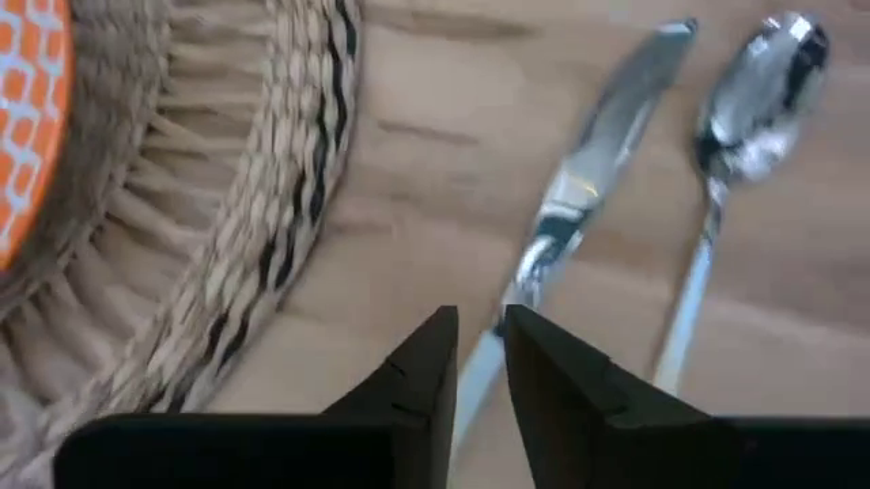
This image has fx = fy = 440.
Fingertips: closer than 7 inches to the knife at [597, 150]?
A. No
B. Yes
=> B.
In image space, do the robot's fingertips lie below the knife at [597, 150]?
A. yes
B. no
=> A.
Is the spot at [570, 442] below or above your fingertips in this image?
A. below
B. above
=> A.
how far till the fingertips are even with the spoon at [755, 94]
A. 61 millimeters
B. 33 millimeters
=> A.
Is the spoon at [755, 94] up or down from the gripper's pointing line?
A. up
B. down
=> A.
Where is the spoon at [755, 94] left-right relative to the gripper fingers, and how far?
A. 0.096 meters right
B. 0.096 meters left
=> A.
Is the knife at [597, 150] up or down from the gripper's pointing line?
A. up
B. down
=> A.
